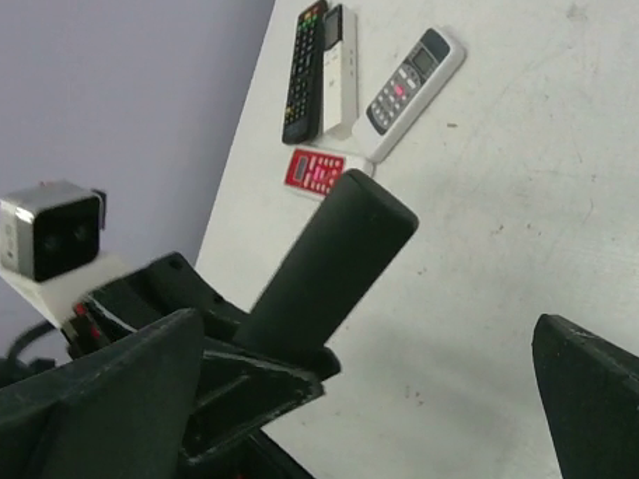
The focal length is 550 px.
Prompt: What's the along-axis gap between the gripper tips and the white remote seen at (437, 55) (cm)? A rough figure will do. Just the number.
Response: 37

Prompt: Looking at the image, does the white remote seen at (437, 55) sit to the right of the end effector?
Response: Yes

